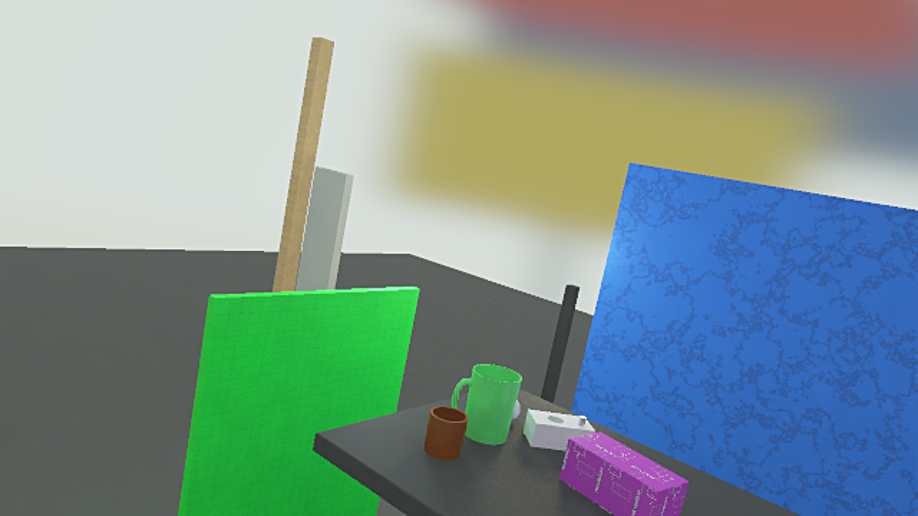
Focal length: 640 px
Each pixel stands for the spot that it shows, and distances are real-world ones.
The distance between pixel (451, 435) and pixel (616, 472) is 235mm.
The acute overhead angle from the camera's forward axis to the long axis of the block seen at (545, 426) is 81°.
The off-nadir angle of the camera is 82°.
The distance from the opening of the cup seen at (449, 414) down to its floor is 56mm.
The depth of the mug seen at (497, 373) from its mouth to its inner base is 99mm.
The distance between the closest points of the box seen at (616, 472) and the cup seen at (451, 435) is 149mm.
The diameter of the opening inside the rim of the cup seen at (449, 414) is 50mm.
